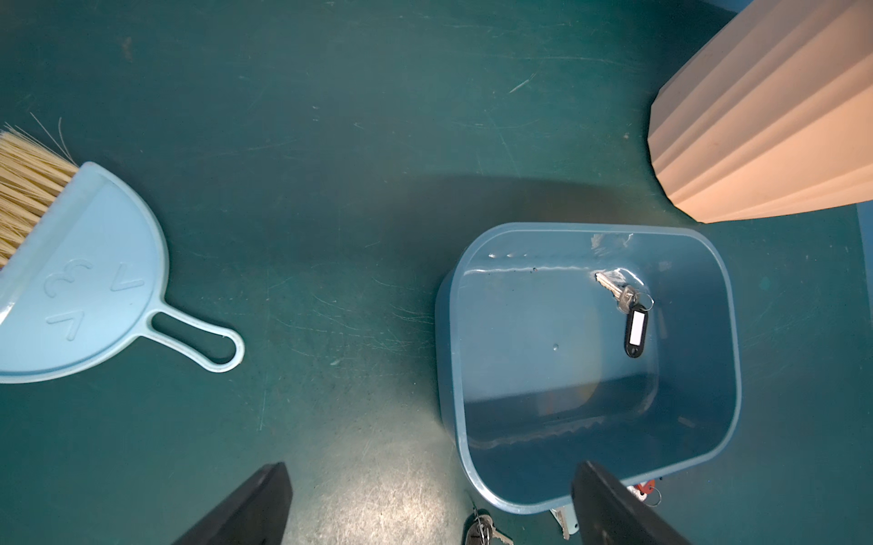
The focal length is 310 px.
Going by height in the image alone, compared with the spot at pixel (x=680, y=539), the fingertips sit higher.
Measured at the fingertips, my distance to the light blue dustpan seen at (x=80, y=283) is 21.8 cm.
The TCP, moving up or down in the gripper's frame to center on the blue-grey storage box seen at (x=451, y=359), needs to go 2.1 cm down.
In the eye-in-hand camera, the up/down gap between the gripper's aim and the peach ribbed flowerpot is 9.2 cm up.
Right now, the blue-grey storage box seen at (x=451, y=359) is 7.6 cm from the gripper tips.
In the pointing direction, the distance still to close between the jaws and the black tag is 17.7 cm.
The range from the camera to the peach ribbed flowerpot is 22.0 cm.
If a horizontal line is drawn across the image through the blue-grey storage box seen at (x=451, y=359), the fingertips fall below it.
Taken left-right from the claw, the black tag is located 19.3 cm to the right.
